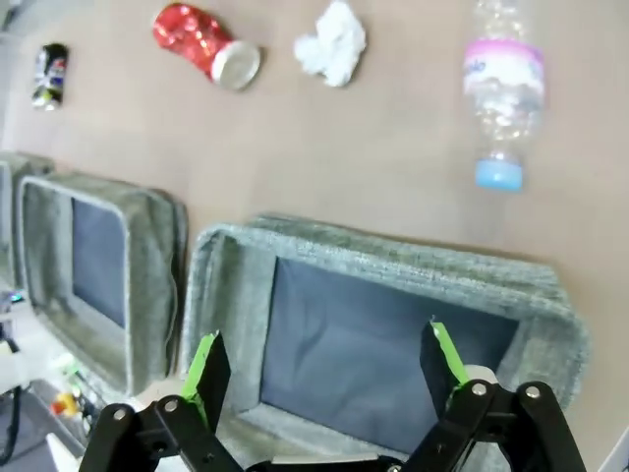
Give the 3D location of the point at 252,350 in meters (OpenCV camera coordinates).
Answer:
(-0.057, 0.100, 0.332)

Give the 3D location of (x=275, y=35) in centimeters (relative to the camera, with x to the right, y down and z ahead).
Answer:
(-3.4, -19.4, 29.4)

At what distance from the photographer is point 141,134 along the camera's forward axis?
382 millimetres

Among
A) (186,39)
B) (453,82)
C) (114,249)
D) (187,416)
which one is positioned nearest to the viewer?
(187,416)

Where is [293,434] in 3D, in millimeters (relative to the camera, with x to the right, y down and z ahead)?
(-18, 186, 323)

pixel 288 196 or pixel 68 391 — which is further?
pixel 68 391

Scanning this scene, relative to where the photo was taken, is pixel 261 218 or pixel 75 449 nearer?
pixel 261 218

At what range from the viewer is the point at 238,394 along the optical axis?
1.126ft

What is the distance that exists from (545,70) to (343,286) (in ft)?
0.781

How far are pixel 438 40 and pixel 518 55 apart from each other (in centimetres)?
8.1

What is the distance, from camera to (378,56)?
26.0cm

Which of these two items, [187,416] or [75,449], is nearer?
[187,416]

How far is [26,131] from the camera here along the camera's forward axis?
54.4cm

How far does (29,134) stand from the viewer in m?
0.535

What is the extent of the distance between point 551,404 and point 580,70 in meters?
0.251

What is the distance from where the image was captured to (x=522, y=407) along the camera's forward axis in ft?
0.270

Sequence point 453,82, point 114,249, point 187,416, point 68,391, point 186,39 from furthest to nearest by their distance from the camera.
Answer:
point 68,391, point 114,249, point 186,39, point 453,82, point 187,416

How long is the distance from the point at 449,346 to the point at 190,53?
0.318 meters

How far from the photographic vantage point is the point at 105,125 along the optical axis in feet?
1.352

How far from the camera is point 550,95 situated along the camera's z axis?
0.209 meters

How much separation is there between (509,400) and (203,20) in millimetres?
360

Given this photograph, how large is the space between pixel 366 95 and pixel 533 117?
131 millimetres

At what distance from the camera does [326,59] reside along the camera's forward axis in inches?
10.12
